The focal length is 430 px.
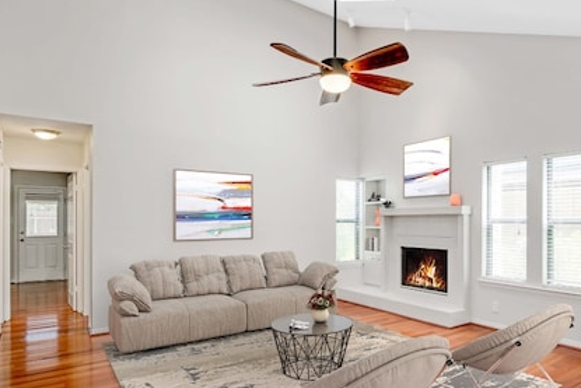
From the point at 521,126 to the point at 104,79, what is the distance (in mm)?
5025

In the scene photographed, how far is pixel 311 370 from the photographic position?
12.4ft

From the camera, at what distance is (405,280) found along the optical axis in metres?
6.32

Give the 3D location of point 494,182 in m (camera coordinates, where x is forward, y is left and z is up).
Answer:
(5.21, -2.64, 0.14)

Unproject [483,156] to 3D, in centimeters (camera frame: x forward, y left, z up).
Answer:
(526, -250, 49)

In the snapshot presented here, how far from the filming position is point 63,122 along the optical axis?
210 inches

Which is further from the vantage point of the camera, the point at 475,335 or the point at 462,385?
the point at 475,335

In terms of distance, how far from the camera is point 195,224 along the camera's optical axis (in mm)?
5968

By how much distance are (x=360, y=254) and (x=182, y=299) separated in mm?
3432

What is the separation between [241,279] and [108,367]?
192cm

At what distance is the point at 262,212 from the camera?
6508mm

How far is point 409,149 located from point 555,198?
2.36 metres

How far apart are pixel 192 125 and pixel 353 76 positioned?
9.60 ft

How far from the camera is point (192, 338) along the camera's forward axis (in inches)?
188

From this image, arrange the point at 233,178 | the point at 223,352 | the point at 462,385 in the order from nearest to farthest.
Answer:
the point at 462,385
the point at 223,352
the point at 233,178

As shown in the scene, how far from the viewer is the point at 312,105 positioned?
23.3 feet

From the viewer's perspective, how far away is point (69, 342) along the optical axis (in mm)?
5057

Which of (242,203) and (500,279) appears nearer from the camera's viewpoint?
(500,279)

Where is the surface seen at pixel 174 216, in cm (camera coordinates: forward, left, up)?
(584, 150, -31)

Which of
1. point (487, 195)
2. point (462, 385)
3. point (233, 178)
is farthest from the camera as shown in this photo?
point (233, 178)

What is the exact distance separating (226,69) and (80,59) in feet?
5.87

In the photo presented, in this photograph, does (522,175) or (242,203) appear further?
(242,203)

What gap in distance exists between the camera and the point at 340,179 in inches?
290
